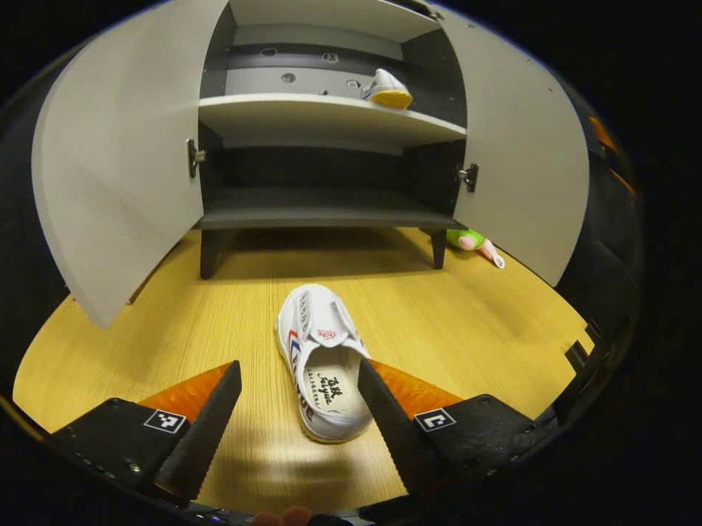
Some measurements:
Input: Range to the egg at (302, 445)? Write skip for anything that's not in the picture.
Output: skip
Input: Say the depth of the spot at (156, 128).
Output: around 12.4 centimetres
